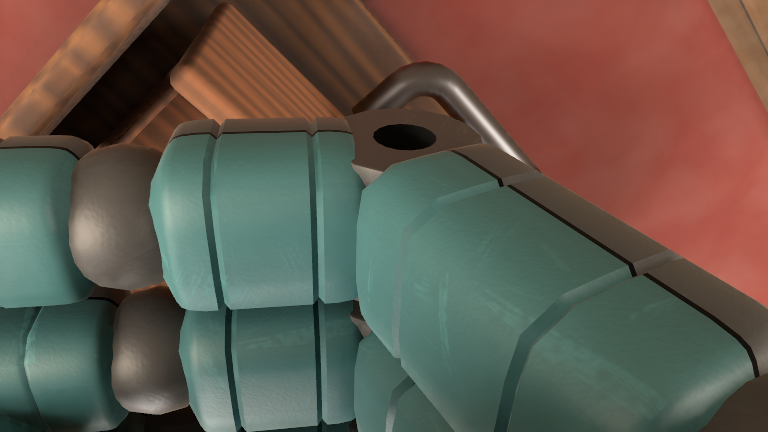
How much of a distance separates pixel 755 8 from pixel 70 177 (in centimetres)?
122.6

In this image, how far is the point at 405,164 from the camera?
0.080m

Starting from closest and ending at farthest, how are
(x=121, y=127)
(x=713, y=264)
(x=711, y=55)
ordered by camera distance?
(x=121, y=127) < (x=711, y=55) < (x=713, y=264)

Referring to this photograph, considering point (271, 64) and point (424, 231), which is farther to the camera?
point (271, 64)

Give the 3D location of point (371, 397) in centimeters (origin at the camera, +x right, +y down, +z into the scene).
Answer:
(-0.2, 2.9, 9.3)

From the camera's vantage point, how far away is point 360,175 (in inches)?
3.27

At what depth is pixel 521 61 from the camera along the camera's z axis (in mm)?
277

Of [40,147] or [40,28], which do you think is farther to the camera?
[40,28]

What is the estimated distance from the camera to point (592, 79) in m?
0.284

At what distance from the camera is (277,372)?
97mm

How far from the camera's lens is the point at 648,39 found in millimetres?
276

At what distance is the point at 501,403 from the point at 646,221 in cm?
30.5

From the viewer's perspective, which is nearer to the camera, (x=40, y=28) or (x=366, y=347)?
(x=366, y=347)

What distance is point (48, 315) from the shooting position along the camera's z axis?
9.6 centimetres

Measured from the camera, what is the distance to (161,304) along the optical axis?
0.101 m

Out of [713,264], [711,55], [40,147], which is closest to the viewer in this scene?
[40,147]

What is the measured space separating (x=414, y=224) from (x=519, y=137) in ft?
0.784

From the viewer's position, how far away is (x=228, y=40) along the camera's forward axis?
0.570 feet

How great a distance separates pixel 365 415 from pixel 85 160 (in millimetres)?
59

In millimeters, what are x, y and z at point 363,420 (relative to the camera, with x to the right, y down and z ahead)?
(-3, 34, 98)

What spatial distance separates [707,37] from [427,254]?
272mm

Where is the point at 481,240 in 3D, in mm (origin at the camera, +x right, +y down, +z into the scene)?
(11, 3, 65)

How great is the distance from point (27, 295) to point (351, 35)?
197mm
